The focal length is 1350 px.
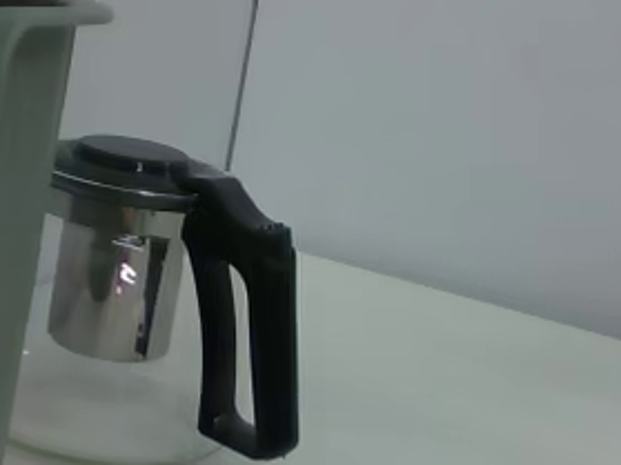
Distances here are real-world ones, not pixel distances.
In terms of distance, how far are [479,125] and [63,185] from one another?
0.46m

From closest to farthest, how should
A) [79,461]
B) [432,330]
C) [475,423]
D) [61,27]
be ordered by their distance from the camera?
[61,27] → [79,461] → [475,423] → [432,330]

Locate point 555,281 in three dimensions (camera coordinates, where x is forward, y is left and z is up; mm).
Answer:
(925, -165, -33)

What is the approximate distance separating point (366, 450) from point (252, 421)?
68mm

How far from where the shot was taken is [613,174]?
35.42 inches

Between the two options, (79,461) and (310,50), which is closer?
(79,461)

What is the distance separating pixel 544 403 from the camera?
2.410ft

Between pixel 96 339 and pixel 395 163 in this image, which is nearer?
pixel 96 339

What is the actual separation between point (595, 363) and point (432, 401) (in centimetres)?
16.6

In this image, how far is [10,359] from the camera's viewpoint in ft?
1.01

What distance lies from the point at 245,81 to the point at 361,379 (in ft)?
1.04

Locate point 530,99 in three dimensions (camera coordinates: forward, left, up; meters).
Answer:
(0.906, -0.144, 0.087)

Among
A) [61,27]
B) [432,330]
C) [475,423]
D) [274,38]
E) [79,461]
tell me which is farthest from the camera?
[274,38]

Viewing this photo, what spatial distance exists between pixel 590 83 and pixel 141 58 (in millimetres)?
300

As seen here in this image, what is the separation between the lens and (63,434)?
537 mm

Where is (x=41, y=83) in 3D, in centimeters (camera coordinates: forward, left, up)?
(28.2, 5.6, 3.1)

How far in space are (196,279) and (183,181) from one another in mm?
39

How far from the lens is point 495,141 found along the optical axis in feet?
3.02

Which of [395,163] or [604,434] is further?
[395,163]

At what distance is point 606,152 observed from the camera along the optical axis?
0.90m

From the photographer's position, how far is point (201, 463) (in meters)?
0.56

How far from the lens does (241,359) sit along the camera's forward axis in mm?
579

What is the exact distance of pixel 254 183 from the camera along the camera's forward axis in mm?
978
